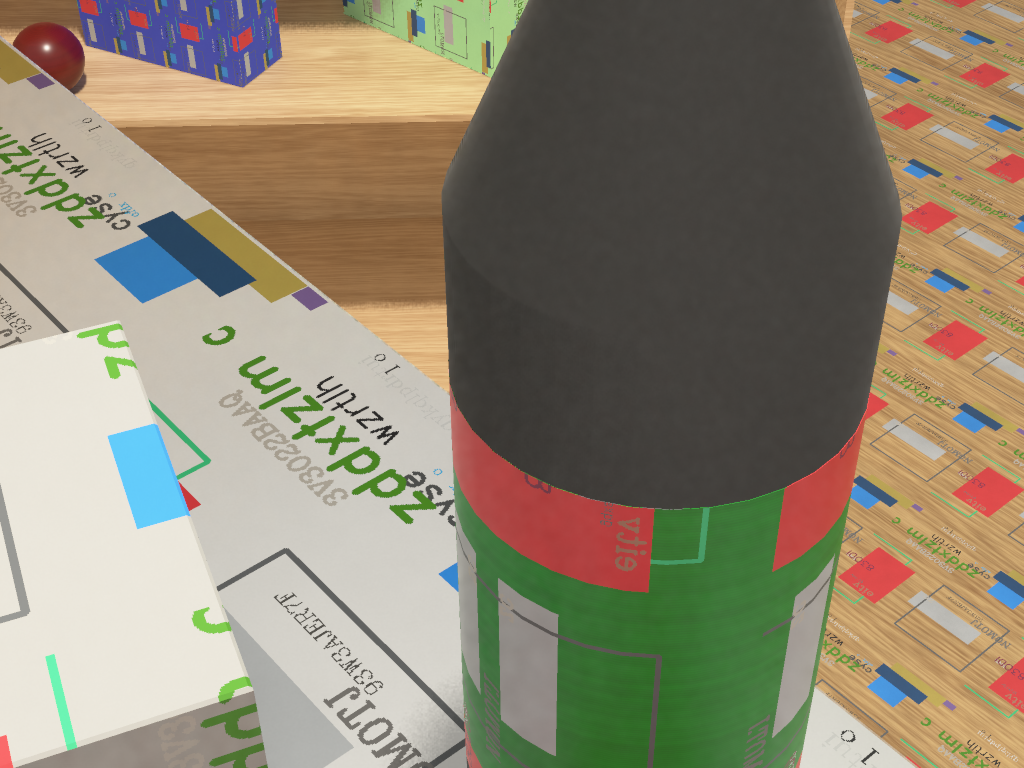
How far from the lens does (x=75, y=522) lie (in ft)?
1.132

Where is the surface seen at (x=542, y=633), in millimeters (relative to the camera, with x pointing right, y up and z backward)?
(6, -45, -280)

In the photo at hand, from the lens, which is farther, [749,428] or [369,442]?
[369,442]

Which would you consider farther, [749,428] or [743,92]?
[749,428]

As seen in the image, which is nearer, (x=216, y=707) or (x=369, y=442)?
(x=216, y=707)

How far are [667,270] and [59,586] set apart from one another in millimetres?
171

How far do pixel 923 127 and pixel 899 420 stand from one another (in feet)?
2.196

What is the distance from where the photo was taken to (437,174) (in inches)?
61.53

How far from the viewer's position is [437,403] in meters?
0.499

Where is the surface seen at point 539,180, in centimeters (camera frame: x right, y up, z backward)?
(0.4, 3.0, -22.9)

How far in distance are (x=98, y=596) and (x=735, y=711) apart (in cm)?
13.7

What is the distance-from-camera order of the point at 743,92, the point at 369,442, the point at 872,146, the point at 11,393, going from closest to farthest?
the point at 743,92
the point at 872,146
the point at 11,393
the point at 369,442

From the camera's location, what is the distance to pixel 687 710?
0.285 metres

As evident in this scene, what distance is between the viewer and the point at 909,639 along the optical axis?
5.041ft

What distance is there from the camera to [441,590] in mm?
437

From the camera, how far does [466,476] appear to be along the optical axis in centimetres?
27.7

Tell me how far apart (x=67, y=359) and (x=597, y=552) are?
0.184 m

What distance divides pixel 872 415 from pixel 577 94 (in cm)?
162.5

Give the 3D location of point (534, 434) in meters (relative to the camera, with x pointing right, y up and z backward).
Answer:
(0.004, -0.008, -0.250)

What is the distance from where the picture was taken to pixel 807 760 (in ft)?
1.287

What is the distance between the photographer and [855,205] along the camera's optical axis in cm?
23.3

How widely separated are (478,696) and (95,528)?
0.096m

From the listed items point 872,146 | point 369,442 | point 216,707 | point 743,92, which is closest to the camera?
point 743,92
